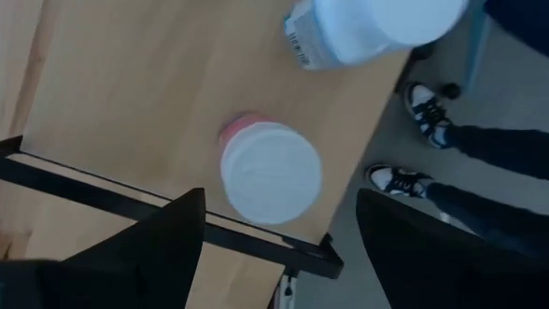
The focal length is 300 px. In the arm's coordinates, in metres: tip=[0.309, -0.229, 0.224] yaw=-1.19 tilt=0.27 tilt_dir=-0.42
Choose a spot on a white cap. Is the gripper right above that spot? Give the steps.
White cap: pixel (270, 158)
Spot straight below the gripper: (279, 197)
Gap right in the image ≈ -0.004 m
Gap up in the image ≈ 0.015 m
Image right, in the arm's axes = (cos(yaw), sin(yaw)) = (cos(-1.19), sin(-1.19)) = (0.372, -0.928)
Image up, in the arm's axes = (-sin(yaw), cos(yaw)) = (0.928, 0.372)
Move = gap right × image right + gap up × image up = -0.004 × (0.372, -0.928) + 0.015 × (0.928, 0.372) = (0.012, 0.009) m
Target = tip + move = (0.309, -0.229) + (0.012, 0.009) = (0.321, -0.220) m
Length of the move = √(0.012² + 0.009²) = 0.015 m
Lined up (within 0.02 m)? 0.015 < 0.02, so yes
